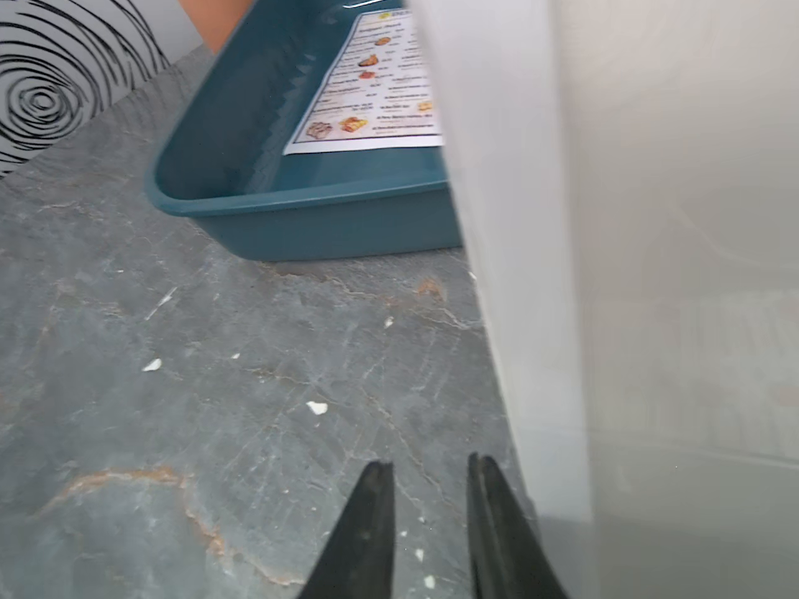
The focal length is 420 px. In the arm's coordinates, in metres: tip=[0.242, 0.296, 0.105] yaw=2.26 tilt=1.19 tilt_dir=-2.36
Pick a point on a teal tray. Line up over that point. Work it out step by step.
Teal tray: pixel (340, 204)
Going straight down, the gripper lands at: (486, 541)
Offset right in the image ≈ -0.053 m
Offset up in the image ≈ 0.121 m
Image right, in the arm's axes = (cos(yaw), sin(yaw)) = (cos(2.26), sin(2.26)) = (-0.636, 0.772)
Image up, in the arm's axes = (-sin(yaw), cos(yaw)) = (-0.772, -0.636)
Move = offset right × image right + offset up × image up = -0.053 × (-0.636, 0.772) + 0.121 × (-0.772, -0.636) = (-0.060, -0.118) m
New position = tip + move = (0.242, 0.296) + (-0.060, -0.118) = (0.182, 0.178) m
Distance to move = √((-0.060)² + (-0.118)²) = 0.132 m
Lined up before moving (within 0.02 m)? 0.132 ≥ 0.02, so no
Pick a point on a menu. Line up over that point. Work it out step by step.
Menu: pixel (373, 100)
Going straight down, the gripper lands at: (486, 541)
Offset right in the image ≈ -0.069 m
Offset up in the image ≈ 0.289 m
Image right, in the arm's axes = (cos(yaw), sin(yaw)) = (cos(2.26), sin(2.26)) = (-0.636, 0.772)
Image up, in the arm's axes = (-sin(yaw), cos(yaw)) = (-0.772, -0.636)
Move = offset right × image right + offset up × image up = -0.069 × (-0.636, 0.772) + 0.289 × (-0.772, -0.636) = (-0.179, -0.237) m
New position = tip + move = (0.242, 0.296) + (-0.179, -0.237) = (0.063, 0.059) m
Distance to move = √((-0.179)² + (-0.237)²) = 0.297 m
Lined up before moving (within 0.02 m)? 0.297 ≥ 0.02, so no
